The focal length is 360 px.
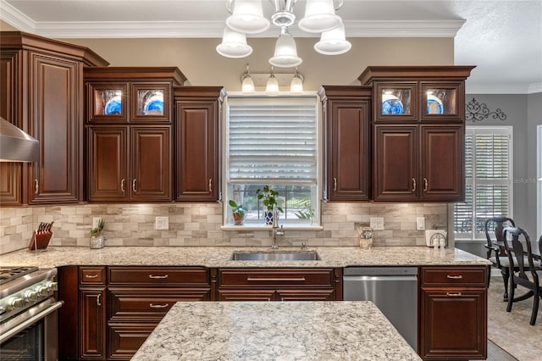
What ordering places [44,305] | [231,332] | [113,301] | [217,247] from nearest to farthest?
[231,332]
[44,305]
[113,301]
[217,247]

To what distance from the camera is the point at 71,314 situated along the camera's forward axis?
110 inches

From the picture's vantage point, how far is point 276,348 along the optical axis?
51.9 inches

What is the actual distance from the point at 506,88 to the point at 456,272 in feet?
14.1

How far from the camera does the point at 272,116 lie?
11.8ft

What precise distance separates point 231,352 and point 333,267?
1.67 metres

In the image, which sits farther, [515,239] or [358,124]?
[515,239]

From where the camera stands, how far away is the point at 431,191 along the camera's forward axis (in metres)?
3.13

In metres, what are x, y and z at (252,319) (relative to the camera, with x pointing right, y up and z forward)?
(-0.08, -0.63, 1.61)

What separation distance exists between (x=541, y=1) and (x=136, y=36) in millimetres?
3722

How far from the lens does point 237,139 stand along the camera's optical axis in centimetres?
361

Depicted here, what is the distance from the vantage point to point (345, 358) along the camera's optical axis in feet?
4.07

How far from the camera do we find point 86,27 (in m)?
3.49

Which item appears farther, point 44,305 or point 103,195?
point 103,195

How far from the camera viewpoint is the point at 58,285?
279cm

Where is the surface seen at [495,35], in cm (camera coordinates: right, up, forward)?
(240, 155, 379)

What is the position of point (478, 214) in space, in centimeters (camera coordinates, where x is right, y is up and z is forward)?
(337, -56, 577)

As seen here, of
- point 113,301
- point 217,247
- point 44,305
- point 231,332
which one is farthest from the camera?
point 217,247

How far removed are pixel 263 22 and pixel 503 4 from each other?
2.69m

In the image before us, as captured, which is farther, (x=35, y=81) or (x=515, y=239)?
(x=515, y=239)

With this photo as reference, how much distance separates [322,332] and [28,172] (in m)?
2.63

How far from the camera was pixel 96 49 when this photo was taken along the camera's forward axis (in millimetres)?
3541

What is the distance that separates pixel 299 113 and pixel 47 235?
261 cm
